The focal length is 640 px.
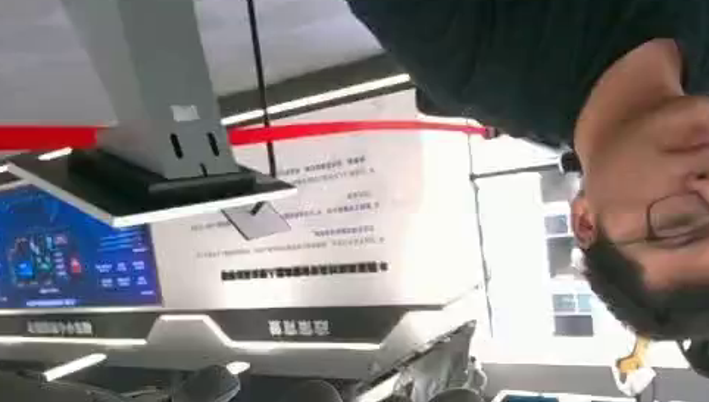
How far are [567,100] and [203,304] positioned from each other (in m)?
6.787

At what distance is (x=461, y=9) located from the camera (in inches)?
26.70

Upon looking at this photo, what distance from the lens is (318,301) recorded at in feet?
20.807

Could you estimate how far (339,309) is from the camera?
6.225 m

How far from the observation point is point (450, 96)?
75.4 centimetres

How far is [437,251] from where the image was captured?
5.742 metres

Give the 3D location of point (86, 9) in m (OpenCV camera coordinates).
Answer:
(-0.513, -0.365, 1.204)

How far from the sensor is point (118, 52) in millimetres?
1173

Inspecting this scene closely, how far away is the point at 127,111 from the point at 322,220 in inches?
196.89

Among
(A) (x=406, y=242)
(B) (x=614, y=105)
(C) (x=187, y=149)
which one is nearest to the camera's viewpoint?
(B) (x=614, y=105)

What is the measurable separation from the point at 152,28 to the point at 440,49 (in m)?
0.716

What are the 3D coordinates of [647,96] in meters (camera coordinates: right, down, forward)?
(0.312, -0.110, 0.732)

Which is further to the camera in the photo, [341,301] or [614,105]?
[341,301]

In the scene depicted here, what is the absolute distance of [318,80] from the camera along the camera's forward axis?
598.8cm

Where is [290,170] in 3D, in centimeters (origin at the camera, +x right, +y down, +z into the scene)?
(-63.9, -29.4, 626.6)

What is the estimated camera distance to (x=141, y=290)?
743.0cm

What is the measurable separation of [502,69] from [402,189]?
5011 millimetres

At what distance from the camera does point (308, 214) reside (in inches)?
245.44

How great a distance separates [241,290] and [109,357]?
205.8 cm

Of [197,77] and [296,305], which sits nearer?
[197,77]

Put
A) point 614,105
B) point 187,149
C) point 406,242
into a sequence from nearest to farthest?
point 614,105 → point 187,149 → point 406,242

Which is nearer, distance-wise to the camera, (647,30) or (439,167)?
(647,30)

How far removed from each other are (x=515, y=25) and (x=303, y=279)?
18.983 feet
